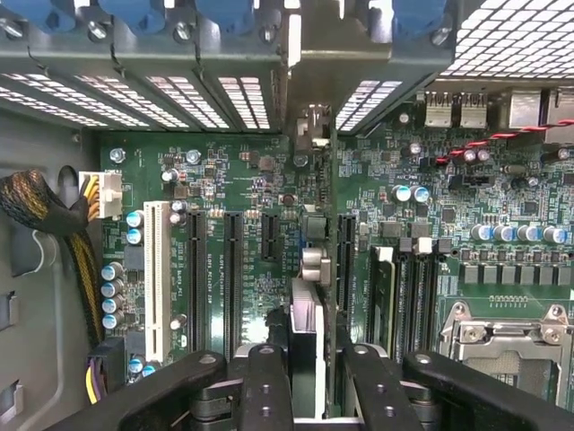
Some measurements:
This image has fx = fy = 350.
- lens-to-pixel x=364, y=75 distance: 9 centimetres.
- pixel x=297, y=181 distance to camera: 19 centimetres.
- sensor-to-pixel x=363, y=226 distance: 19 centimetres.
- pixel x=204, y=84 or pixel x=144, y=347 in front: Pixel x=204, y=84.
